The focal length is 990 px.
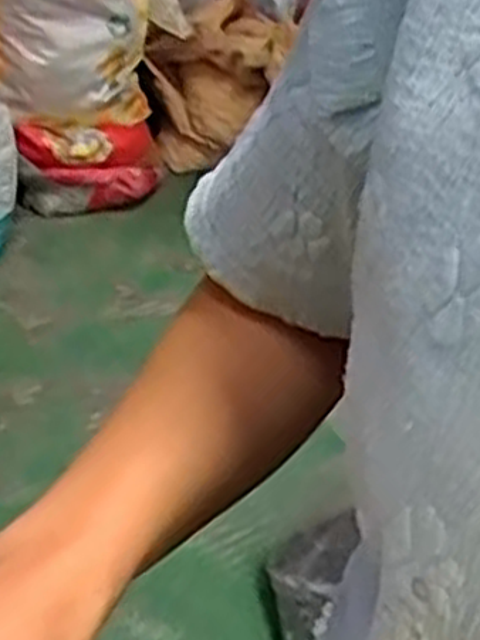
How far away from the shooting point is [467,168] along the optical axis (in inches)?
8.82

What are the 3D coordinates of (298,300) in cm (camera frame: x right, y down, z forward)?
(2.2, -0.8, 37.6)

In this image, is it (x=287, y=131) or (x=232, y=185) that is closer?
(x=287, y=131)

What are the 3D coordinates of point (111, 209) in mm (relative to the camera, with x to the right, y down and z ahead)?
(-269, -232, 2057)

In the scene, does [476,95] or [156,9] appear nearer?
[476,95]

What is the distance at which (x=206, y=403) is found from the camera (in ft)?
1.246

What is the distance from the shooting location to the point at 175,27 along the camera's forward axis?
2020 millimetres

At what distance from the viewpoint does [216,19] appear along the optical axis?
2060 mm

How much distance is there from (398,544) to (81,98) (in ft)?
6.174

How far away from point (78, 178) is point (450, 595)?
6.152 ft

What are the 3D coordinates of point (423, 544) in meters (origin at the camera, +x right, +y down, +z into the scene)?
(0.039, 0.048, 0.214)

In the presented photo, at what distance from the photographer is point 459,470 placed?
207 mm

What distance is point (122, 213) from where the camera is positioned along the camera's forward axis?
2.064m

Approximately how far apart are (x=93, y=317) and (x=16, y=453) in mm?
410

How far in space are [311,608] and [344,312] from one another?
2.834 feet

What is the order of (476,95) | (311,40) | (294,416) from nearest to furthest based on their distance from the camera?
(476,95) → (311,40) → (294,416)

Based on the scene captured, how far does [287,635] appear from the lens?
1.177m

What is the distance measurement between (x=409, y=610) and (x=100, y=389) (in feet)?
4.507

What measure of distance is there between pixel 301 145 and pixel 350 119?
4.1 cm

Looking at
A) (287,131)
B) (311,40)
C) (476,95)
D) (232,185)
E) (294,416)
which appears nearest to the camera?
(476,95)

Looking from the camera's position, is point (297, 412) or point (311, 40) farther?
point (297, 412)

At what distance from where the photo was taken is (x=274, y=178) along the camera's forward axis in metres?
0.344

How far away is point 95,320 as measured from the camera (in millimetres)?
1789
